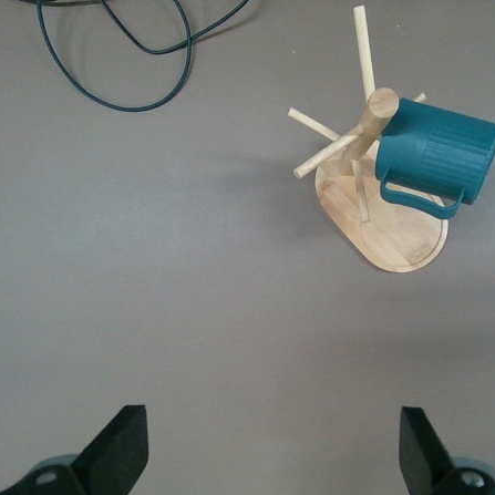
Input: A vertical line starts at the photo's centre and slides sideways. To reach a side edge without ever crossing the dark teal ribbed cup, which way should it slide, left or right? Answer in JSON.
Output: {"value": "left"}
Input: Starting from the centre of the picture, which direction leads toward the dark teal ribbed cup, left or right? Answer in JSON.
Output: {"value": "right"}
